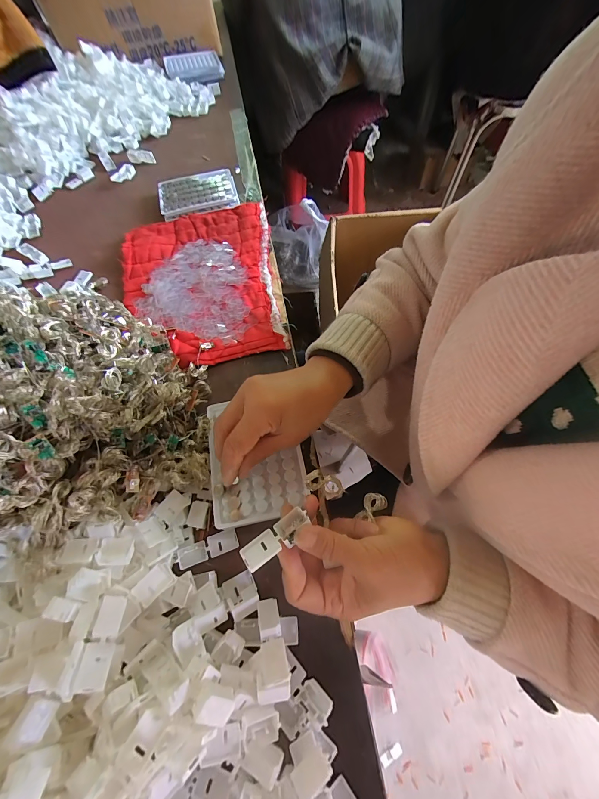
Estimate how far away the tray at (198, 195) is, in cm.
52.5
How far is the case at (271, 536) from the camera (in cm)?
22.7
